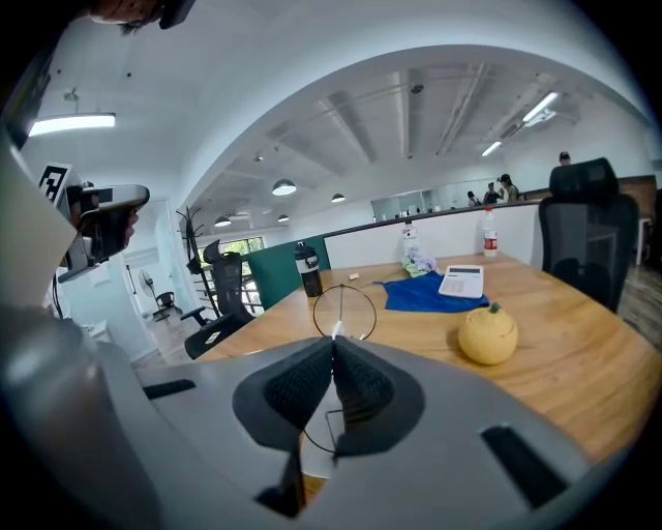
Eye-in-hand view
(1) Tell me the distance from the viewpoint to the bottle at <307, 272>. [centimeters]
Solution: 57.7cm.
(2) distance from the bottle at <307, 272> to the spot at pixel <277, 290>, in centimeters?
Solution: 72.4cm.
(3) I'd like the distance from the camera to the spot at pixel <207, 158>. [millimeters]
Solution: 1382mm.
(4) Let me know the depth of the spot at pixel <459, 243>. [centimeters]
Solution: 66.4cm.
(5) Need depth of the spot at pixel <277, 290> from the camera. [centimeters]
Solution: 118.9cm.
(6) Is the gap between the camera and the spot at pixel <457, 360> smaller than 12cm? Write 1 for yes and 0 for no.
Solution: 0
